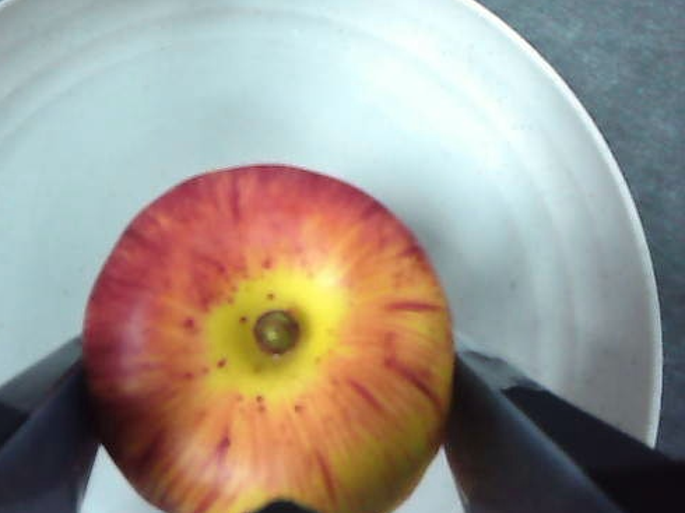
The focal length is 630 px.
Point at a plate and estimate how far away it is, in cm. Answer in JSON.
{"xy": [160, 62], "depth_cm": 19.6}
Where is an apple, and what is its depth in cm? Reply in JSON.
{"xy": [269, 345], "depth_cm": 10.1}
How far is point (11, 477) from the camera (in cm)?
9.3
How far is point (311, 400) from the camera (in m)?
0.10
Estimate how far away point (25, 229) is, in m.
0.18
